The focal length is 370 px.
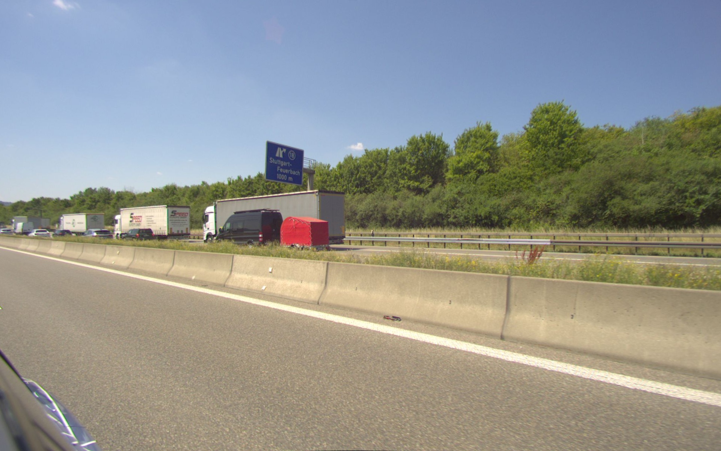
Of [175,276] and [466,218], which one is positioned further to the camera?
[466,218]

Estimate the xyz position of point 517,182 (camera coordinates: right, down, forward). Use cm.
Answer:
(1567, -387, 3608)

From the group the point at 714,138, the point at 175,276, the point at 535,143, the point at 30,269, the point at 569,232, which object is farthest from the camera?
the point at 535,143

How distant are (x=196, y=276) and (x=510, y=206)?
30617mm

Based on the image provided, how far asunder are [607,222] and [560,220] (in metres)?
3.30

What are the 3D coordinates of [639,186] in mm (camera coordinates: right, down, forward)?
(21528, -2750, 28357)

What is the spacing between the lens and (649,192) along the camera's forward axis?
27465mm

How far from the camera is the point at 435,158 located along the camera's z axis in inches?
1901

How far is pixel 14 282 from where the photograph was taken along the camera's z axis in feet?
35.8

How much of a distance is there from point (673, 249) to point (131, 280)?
26961mm

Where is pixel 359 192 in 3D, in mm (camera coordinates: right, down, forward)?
(653, -4317, 52603)

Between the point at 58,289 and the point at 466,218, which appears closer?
the point at 58,289

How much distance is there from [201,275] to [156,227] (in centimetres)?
3683

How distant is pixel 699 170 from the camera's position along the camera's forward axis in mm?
26370

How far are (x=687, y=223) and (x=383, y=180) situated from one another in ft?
117

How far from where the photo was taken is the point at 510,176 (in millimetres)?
37089

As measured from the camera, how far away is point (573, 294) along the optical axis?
4.49m

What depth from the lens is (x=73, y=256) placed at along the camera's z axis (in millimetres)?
19293

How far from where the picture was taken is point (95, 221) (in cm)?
6034

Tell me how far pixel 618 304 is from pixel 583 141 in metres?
40.5

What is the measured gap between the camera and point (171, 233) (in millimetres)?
40858

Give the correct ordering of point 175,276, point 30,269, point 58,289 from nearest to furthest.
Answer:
point 58,289 < point 175,276 < point 30,269

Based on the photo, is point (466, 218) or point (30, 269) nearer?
point (30, 269)
